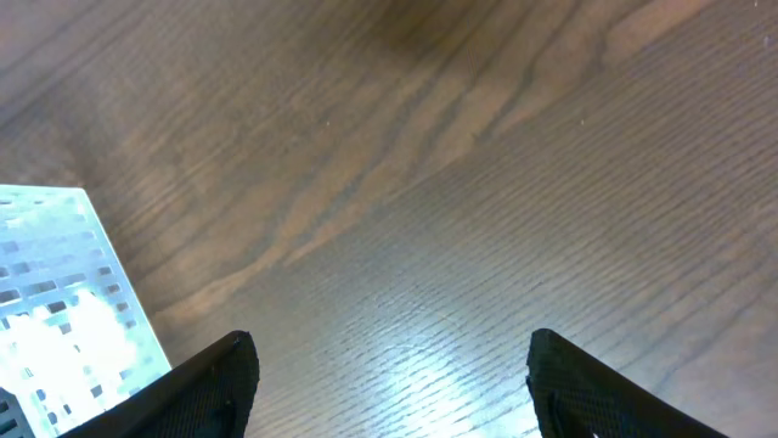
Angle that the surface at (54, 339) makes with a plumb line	2 degrees
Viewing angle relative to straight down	12 degrees
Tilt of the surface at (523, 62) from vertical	90 degrees
